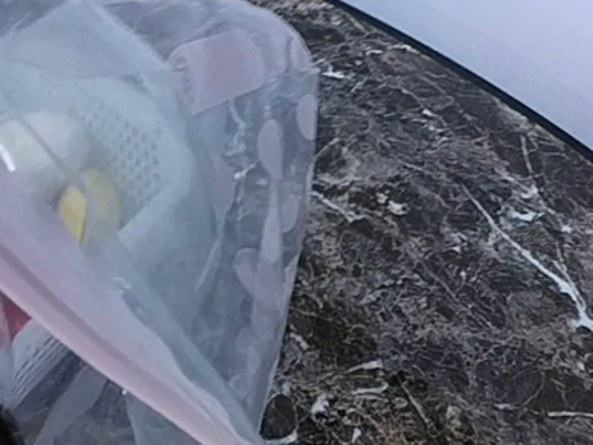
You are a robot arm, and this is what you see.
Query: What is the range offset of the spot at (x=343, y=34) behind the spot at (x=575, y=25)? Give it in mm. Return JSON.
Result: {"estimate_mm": 130}
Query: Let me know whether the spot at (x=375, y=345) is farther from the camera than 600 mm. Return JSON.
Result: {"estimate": false}
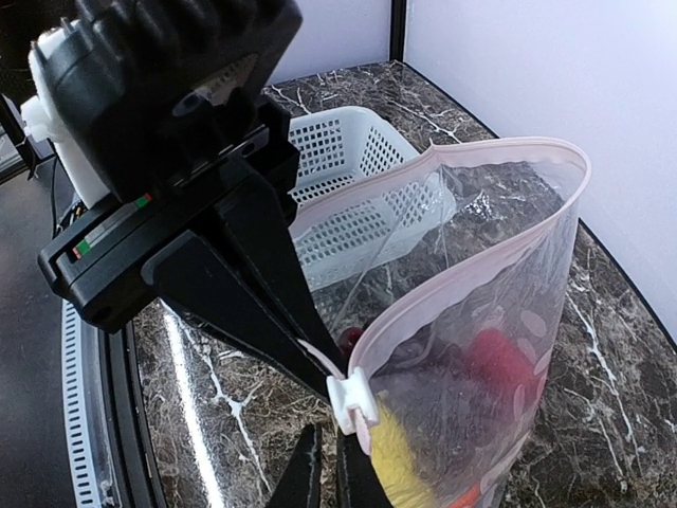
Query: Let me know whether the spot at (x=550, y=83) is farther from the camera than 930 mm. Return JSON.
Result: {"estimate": false}
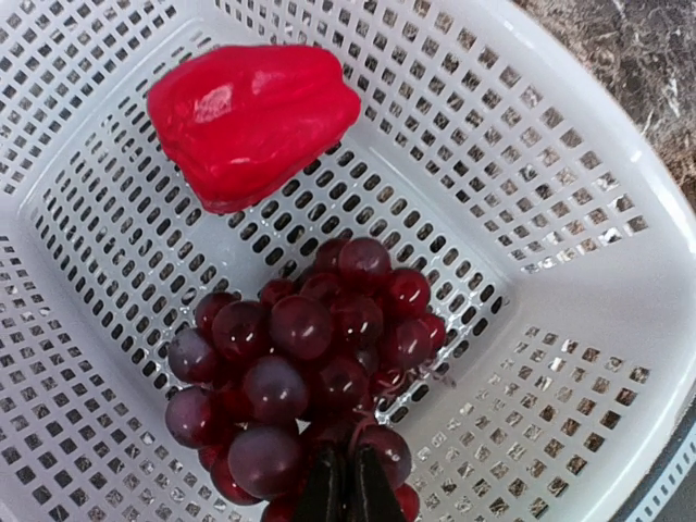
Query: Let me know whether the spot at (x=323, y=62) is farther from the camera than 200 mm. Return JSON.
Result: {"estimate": false}
